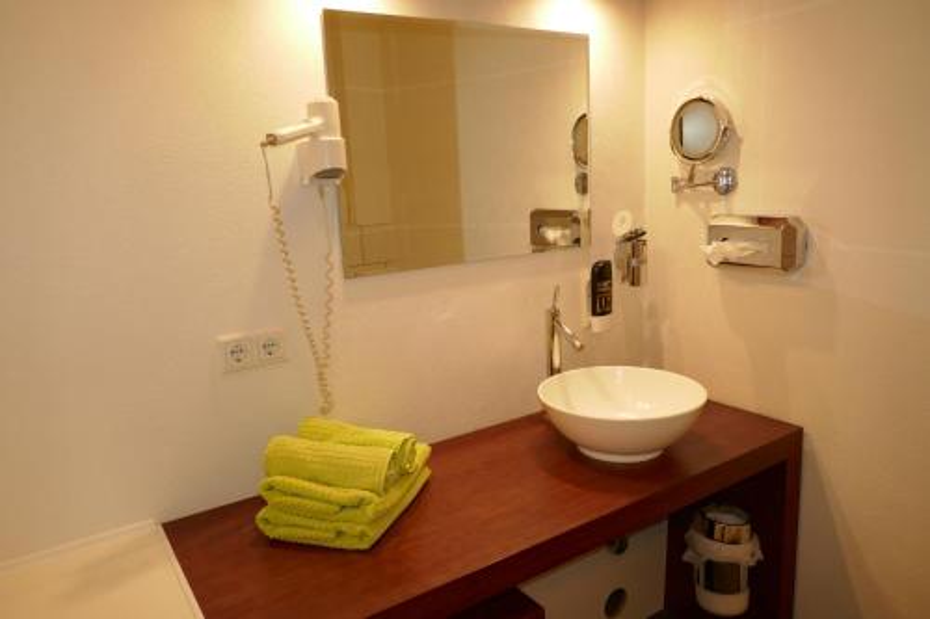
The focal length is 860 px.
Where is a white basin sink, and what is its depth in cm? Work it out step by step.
Position in the image: (622, 409)
Opposite edges: (544, 406), (700, 411)
Size in pixels = sqrt((700 - 544)**2 + (411 - 406)**2) = 156 px
Actual size ~ 39.3 cm
Distance from the camera = focal length * actual size / size in pixels = 860 * 39.3 / 156 = 216.7 cm
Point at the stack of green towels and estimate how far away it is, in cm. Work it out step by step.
Position in the image: (339, 484)
Opposite edges: (255, 517), (428, 458)
Size in pixels = sqrt((428 - 255)**2 + (517 - 458)**2) = 183 px
Actual size ~ 36.6 cm
Distance from the camera = focal length * actual size / size in pixels = 860 * 36.6 / 183 = 172.0 cm
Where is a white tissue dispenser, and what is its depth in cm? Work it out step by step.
Position in the image: (756, 242)
Opposite edges: (707, 240), (806, 244)
Size in pixels = sqrt((806 - 707)**2 + (244 - 240)**2) = 99 px
Actual size ~ 24.6 cm
Distance from the camera = focal length * actual size / size in pixels = 860 * 24.6 / 99 = 213.7 cm
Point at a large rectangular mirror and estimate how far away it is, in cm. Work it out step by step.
Position in the image: (456, 140)
Opposite edges: (328, 79), (583, 199)
Size in pixels = sqrt((583 - 328)**2 + (199 - 79)**2) = 282 px
Actual size ~ 69.2 cm
Distance from the camera = focal length * actual size / size in pixels = 860 * 69.2 / 282 = 211.0 cm
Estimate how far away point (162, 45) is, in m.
1.725
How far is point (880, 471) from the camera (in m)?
2.029
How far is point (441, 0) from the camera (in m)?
2.034
